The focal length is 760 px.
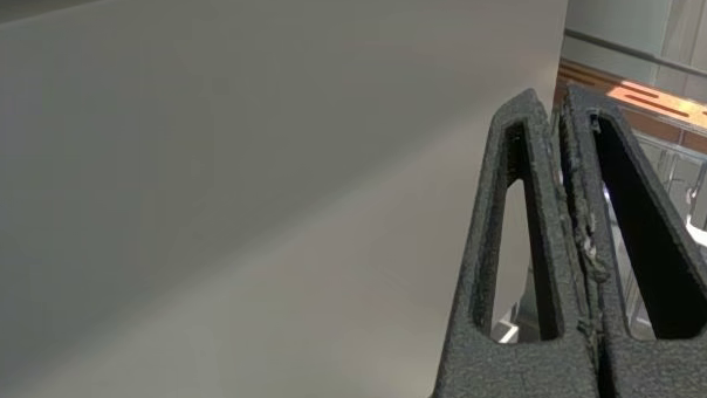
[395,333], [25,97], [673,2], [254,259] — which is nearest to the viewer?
[25,97]

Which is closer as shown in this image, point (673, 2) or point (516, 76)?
point (516, 76)

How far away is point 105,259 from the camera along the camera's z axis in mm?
266

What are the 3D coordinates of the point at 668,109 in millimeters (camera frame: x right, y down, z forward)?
(273, -78, 627)

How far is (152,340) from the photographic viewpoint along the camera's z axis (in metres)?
0.297

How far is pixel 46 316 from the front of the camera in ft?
0.842

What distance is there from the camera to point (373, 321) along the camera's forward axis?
0.420 meters

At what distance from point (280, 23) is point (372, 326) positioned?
0.190 metres

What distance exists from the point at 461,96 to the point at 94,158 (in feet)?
0.713

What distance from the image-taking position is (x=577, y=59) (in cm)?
78.4

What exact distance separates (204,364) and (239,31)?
0.137 meters

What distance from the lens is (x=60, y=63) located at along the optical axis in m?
0.229

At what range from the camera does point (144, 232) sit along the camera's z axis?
0.903 feet

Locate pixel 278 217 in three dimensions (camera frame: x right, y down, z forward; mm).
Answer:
(-31, 7, 326)

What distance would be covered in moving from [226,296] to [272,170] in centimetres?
5.4

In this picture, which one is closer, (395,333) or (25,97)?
(25,97)

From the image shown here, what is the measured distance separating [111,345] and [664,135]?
50.0 cm

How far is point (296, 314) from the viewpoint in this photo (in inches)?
14.23

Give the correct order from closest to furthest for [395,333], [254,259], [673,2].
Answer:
1. [254,259]
2. [395,333]
3. [673,2]

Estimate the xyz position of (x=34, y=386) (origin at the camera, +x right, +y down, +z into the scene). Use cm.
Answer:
(-9.9, 5.9, 26.4)

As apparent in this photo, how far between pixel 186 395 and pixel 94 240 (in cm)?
9.1

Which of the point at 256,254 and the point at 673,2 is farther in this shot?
the point at 673,2

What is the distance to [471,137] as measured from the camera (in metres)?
0.437
